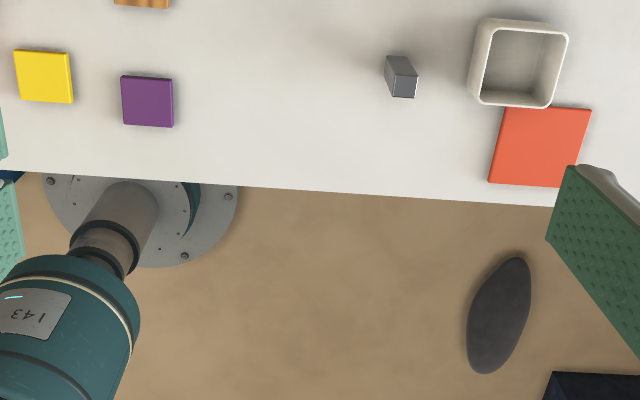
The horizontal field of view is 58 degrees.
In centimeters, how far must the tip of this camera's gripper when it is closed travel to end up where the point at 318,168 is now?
51.5

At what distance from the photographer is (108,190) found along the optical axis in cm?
151.4

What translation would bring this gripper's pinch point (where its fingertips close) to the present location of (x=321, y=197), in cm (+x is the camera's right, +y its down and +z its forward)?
(1.3, -0.3, 158.3)

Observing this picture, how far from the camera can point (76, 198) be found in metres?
1.567

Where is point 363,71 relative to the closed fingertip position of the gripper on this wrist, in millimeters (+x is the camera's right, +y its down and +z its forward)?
(57, -137, 459)

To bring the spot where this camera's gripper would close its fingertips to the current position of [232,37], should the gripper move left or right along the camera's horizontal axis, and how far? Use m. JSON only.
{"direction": "left", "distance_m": 0.084}

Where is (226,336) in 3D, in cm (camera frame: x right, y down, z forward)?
(-32.5, 47.4, 200.8)

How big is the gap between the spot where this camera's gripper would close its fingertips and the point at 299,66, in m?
0.477

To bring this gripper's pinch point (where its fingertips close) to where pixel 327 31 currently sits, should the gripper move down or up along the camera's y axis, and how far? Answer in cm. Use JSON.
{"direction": "up", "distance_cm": 17.5}

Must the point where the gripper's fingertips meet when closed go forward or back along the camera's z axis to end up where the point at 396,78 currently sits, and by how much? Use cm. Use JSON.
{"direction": "forward", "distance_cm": 38.7}

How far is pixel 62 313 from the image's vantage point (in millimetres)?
986

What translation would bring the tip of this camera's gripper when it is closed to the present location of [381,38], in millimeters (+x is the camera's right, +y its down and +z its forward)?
(75, -168, 443)

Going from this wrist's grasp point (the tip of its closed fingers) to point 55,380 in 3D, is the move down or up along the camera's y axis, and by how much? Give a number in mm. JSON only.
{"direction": "down", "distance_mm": 281}

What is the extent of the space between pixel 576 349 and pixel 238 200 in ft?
4.309

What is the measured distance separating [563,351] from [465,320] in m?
0.396

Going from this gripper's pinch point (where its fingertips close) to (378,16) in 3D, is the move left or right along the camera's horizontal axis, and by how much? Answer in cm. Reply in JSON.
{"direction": "right", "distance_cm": 7.0}

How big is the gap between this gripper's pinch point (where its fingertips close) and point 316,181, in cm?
52.2

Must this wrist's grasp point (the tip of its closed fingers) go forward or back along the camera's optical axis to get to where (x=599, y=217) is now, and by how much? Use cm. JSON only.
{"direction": "back", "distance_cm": 2.0}

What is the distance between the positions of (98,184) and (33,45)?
0.984 metres

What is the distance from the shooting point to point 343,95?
0.647 metres
